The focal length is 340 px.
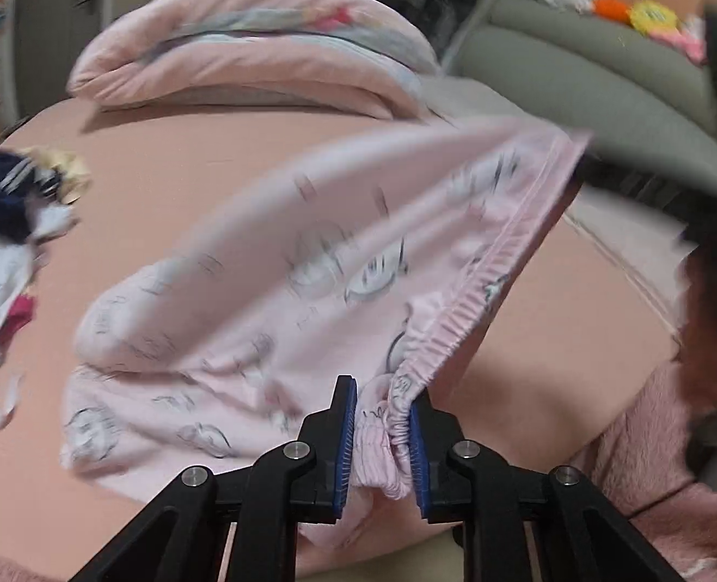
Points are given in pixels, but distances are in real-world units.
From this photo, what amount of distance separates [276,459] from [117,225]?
46.2 cm

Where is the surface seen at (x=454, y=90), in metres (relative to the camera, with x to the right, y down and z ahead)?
(0.359, -0.780, 1.084)

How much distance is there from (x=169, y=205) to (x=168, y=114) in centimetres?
44.9

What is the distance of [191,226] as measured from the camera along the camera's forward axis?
0.396m

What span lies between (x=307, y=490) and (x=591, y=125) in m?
1.229

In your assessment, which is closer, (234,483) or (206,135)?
(234,483)

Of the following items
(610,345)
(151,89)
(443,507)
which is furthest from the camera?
(151,89)

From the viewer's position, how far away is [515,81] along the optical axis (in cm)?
101.5

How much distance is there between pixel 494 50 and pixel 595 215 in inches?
38.71

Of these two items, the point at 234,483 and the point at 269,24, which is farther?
the point at 269,24

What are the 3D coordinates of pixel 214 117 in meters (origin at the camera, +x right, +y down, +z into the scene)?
(-0.345, -0.407, 0.660)

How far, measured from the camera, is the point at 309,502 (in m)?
0.063

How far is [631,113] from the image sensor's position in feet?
2.226

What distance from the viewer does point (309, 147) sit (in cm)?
60.4

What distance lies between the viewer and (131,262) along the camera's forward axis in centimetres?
33.7

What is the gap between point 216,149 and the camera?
55.0cm

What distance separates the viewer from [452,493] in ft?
0.211

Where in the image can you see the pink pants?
(326, 264)
